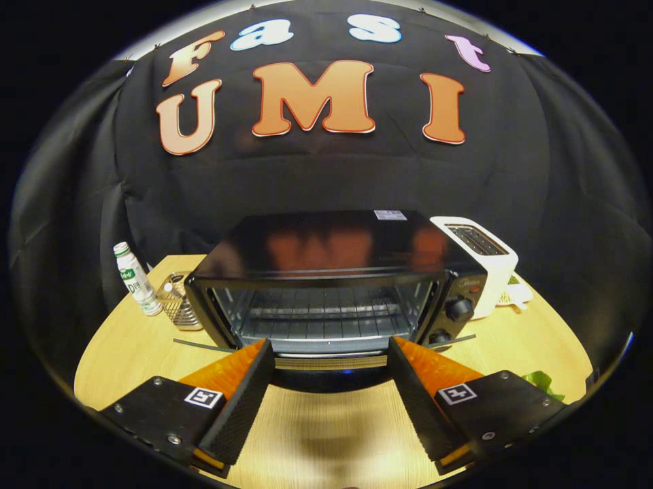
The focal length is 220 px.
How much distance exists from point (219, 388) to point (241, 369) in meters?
0.024

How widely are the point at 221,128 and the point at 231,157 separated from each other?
0.121 metres

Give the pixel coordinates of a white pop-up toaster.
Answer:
(485, 261)

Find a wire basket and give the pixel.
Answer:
(179,309)

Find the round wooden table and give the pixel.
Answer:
(124, 353)

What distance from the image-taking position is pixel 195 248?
77.8 cm

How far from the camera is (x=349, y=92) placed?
0.480m

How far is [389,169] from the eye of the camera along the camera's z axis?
596mm

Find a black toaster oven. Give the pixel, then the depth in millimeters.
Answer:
[328, 252], 247 millimeters

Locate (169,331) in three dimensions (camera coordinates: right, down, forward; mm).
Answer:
(-296, 183, 312)

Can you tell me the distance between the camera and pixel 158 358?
246 millimetres

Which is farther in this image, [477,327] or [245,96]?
[245,96]

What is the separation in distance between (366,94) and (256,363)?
697 mm

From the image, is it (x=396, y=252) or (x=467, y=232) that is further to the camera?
(x=467, y=232)

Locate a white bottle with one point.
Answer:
[133,278]

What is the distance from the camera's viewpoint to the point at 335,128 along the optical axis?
1.778 feet

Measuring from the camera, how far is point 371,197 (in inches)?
25.14

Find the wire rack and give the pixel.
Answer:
(321, 316)

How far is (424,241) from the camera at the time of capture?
0.269 m

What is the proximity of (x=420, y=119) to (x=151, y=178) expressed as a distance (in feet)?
3.165

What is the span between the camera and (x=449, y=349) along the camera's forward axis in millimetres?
278

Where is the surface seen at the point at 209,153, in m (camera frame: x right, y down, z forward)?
(-0.369, -0.335, 0.585)

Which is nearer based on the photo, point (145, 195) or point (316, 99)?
point (316, 99)
